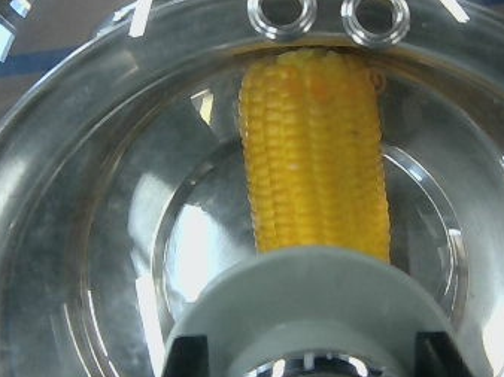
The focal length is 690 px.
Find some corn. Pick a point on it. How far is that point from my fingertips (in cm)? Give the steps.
Where the fingertips would meet: at (310, 370), depth ≈ 16.0 cm
Corn: at (306, 100), depth ≈ 23.5 cm
Ahead = object depth - fingertip depth = 23.5 - 16.0 = 7.5 cm
Right of the fingertips ≈ 0.4 cm
Down from the fingertips ≈ -6.4 cm
Distance = √(ahead² + right² + down²) = √(7.5² + 0.4² + (-6.4)²) = 9.9 cm
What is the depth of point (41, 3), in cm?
18.1
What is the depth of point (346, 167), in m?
0.24
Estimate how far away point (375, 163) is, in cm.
24.6
